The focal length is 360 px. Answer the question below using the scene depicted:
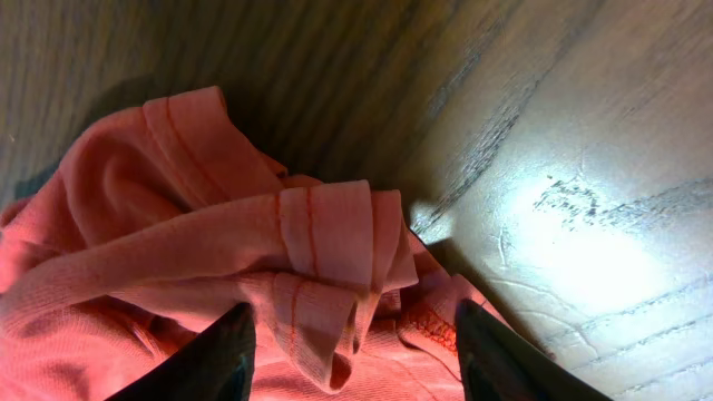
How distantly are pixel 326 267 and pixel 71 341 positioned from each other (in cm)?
6.6

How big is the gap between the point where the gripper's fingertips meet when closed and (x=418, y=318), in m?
0.018

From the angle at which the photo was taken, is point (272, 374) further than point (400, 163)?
Yes

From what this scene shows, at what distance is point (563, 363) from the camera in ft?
0.386

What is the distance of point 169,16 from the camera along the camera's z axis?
83 mm

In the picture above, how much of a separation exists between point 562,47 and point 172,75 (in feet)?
0.297

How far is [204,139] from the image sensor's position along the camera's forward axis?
8.3 cm

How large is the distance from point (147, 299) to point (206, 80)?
5.5cm

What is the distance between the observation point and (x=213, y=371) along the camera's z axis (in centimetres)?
6.8

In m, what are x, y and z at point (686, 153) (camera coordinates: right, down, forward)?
(0.077, -0.011, 0.083)

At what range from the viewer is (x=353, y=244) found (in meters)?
0.075

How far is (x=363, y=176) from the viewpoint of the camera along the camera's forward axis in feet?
0.314

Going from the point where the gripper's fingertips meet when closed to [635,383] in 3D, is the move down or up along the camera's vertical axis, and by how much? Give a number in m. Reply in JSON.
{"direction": "down", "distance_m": 0.026}

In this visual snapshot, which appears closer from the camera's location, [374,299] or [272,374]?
[374,299]

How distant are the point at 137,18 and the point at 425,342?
0.354 ft

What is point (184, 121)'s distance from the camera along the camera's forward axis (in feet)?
0.269

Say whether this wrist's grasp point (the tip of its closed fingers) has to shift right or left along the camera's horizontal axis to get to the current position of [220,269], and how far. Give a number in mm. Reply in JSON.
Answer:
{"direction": "left", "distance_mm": 29}

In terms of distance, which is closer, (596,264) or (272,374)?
(596,264)

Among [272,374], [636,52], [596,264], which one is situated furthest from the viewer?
[272,374]

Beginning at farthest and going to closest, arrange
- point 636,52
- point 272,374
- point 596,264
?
1. point 272,374
2. point 596,264
3. point 636,52

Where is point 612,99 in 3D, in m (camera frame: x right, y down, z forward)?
(0.057, -0.022, 0.079)

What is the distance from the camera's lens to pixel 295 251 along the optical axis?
0.075 m

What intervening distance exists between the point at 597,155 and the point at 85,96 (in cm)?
13.1

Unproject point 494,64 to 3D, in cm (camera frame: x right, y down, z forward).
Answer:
(3.1, -3.0, 7.9)

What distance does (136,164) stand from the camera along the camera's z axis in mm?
91

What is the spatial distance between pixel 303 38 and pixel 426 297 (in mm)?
73

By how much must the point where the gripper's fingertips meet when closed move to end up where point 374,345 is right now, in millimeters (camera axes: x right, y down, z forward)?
(6, 5, 3)
